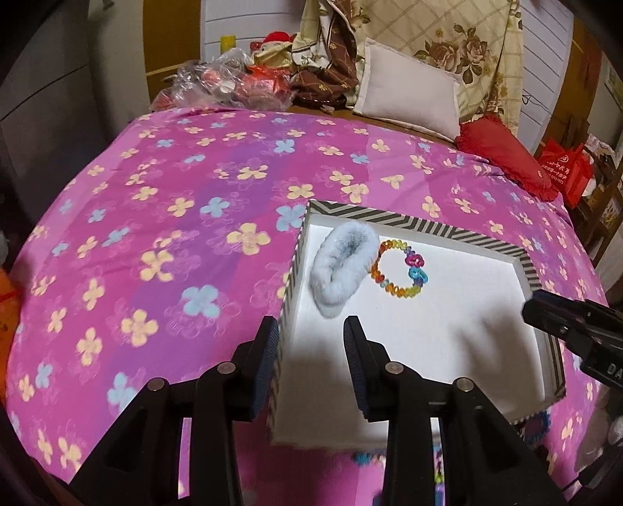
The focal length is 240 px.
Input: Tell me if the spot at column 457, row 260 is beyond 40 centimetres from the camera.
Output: No
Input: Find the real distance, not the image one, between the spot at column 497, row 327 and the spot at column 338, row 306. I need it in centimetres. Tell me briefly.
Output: Close to 19.8 centimetres.
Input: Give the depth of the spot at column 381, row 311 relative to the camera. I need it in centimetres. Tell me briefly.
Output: Around 21.6 centimetres.
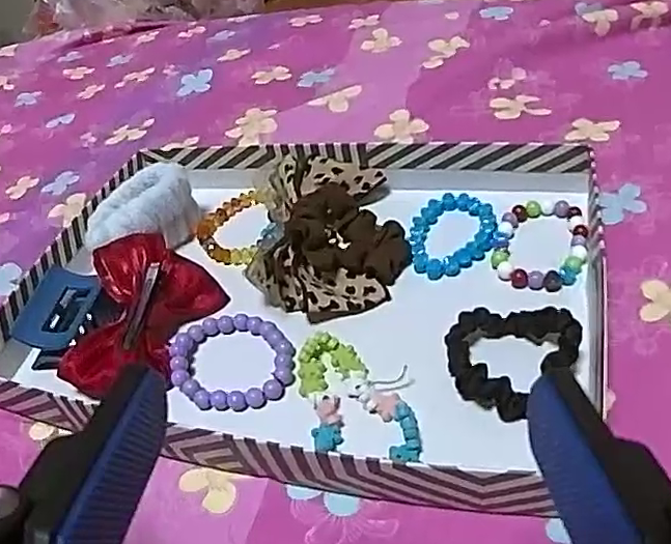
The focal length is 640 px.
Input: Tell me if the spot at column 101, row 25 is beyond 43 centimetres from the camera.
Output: Yes
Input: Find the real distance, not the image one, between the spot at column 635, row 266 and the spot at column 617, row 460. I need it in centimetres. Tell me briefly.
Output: Close to 27.0 centimetres.
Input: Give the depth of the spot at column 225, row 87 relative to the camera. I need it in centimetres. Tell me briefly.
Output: Around 62.6 centimetres.
